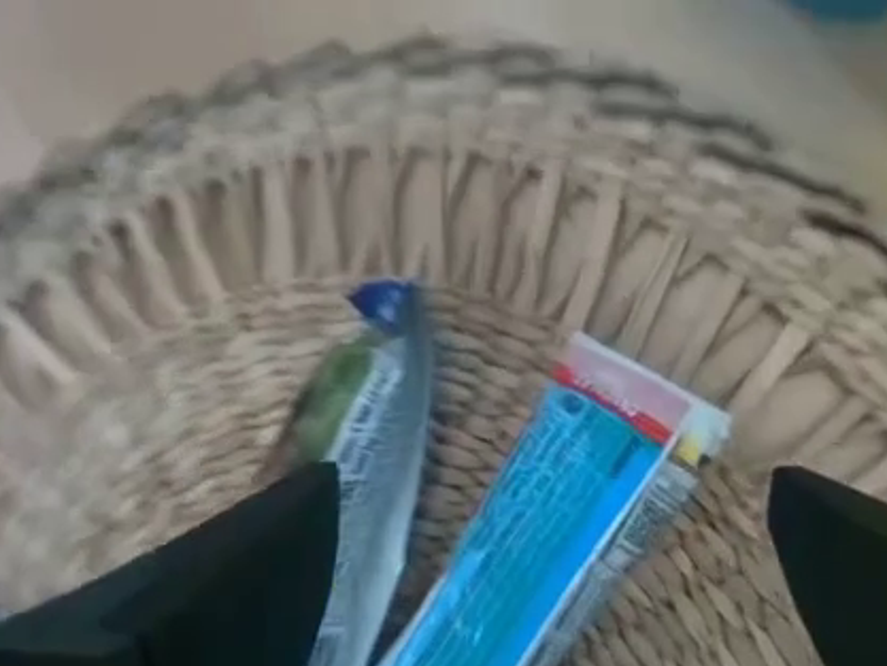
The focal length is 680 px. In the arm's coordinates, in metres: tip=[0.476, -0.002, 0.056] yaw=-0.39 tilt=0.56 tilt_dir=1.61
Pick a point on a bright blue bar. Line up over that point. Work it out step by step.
Bright blue bar: pixel (549, 564)
Where the gripper would land: (601, 492)
Offset right in the image ≈ -0.011 m
Offset up in the image ≈ -0.015 m
Image right, in the arm's axes = (cos(yaw), sin(yaw)) = (cos(-0.39), sin(-0.39)) = (0.925, -0.380)
Image up, in the arm's axes = (-sin(yaw), cos(yaw)) = (0.380, 0.925)
Move = offset right * image right + offset up * image up = -0.011 * (0.925, -0.380) + (-0.015) * (0.380, 0.925) = (-0.016, -0.010) m
New position = tip + move = (0.476, -0.002) + (-0.016, -0.010) = (0.460, -0.012) m
Distance to move = sqrt((-0.016)^2 + (-0.010)^2) = 0.019 m
Lined up already (within 0.02 m)? 0.019 < 0.02, so yes
